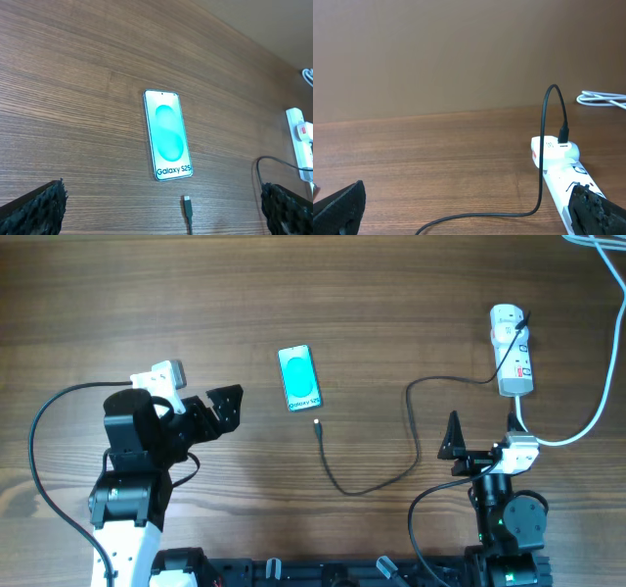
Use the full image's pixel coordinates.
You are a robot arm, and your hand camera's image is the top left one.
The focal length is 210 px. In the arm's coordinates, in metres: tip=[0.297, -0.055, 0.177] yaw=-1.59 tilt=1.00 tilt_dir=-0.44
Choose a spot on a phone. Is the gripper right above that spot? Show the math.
Phone: at (168, 136)
Spot straight below the gripper: (77, 204)
Offset right in the picture ≈ 0.120 m
Offset up in the picture ≈ 0.105 m
Picture right, in the arm's axes = (cos(yaw), sin(yaw)) = (cos(-1.59), sin(-1.59)) = (-0.019, -1.000)
Picture up, in the arm's axes = (-sin(yaw), cos(yaw)) = (1.000, -0.019)
Move = offset right × picture right + offset up × picture up = 0.120 × (-0.019, -1.000) + 0.105 × (1.000, -0.019) = (0.103, -0.122) m
Target = tip + move = (0.297, -0.055) + (0.103, -0.122) = (0.400, -0.177) m
Distance to move = √(0.103² + (-0.122)²) = 0.160 m
Lined up (within 0.02 m)? 0.160 ≥ 0.02, so no
